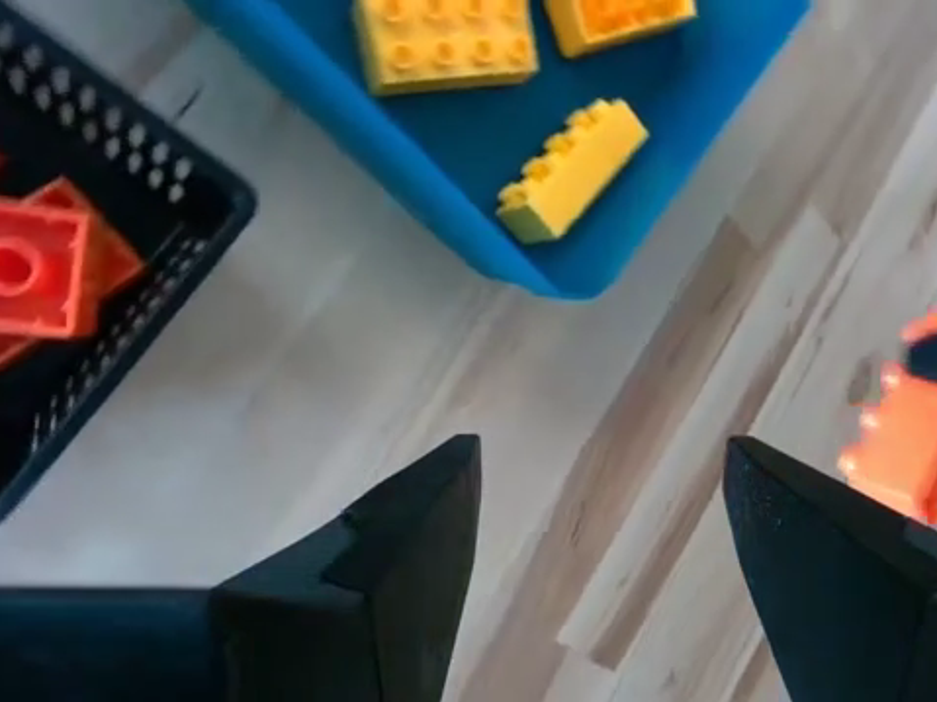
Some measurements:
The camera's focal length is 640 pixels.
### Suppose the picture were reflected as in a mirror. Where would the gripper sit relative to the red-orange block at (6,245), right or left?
left

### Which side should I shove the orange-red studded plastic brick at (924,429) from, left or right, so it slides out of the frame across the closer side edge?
left

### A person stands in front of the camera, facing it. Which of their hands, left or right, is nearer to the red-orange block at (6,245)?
right

